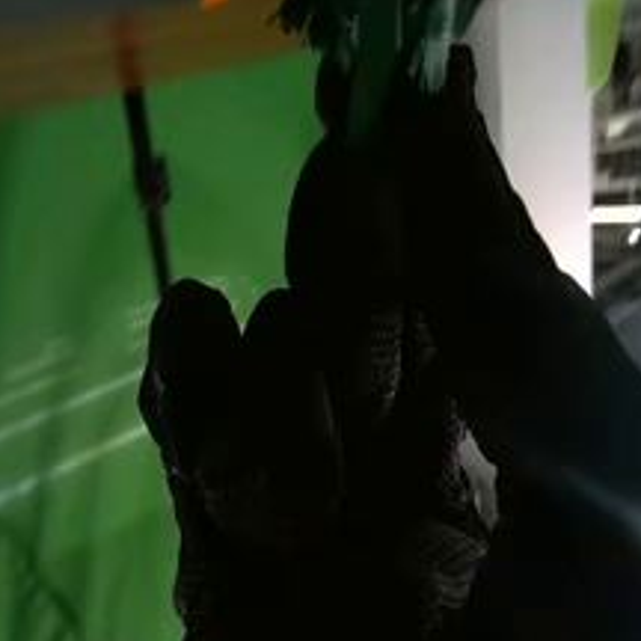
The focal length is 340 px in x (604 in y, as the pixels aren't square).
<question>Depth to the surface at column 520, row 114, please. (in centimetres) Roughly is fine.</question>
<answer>227 centimetres.</answer>
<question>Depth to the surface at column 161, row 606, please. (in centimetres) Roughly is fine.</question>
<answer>131 centimetres.</answer>
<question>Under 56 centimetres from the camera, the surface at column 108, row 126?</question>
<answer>No.</answer>
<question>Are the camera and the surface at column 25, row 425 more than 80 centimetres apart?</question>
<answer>Yes.</answer>
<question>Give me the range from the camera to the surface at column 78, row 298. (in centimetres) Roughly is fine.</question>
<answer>115 centimetres.</answer>
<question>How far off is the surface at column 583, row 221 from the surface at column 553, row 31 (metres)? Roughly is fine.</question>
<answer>0.75 metres.</answer>
